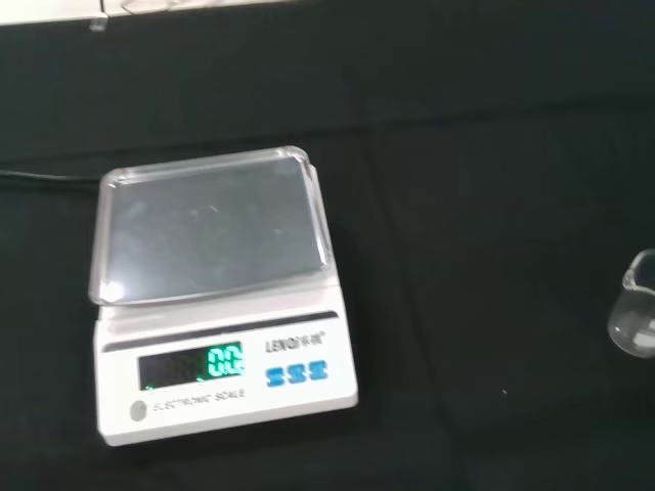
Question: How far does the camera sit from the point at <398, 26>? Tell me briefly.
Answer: Roughly 89.2 cm from the viewpoint.

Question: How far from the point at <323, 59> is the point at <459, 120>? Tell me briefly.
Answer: 21.0 cm or so.

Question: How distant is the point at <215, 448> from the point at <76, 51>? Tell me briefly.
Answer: Approximately 62.3 cm.

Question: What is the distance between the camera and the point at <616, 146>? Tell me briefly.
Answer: About 69.6 cm.

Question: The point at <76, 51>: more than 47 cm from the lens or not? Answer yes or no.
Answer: Yes.

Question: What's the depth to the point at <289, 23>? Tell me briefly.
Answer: Somewhere near 90.2 cm.

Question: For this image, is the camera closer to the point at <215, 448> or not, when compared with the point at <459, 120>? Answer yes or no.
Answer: Yes.

